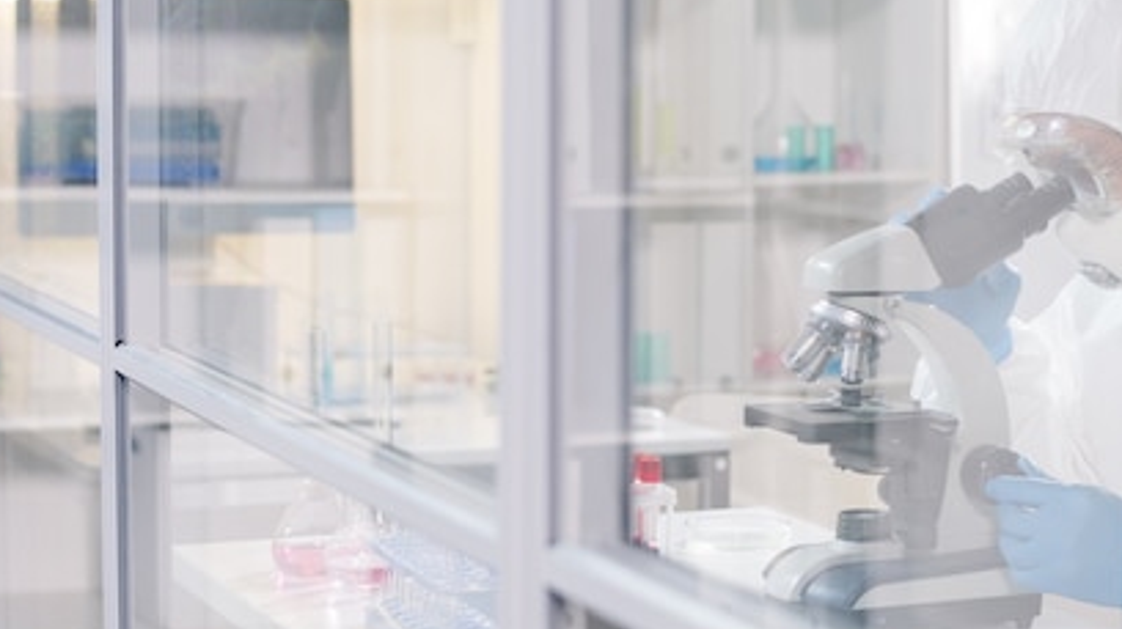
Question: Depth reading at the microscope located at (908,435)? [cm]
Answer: approx. 255 centimetres

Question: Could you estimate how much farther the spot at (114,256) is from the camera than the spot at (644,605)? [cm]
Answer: approx. 112 centimetres

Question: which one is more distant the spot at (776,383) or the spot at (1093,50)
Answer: the spot at (1093,50)

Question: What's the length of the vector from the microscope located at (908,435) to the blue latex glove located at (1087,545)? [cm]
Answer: approx. 15 centimetres

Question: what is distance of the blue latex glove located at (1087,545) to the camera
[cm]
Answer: approx. 253 centimetres

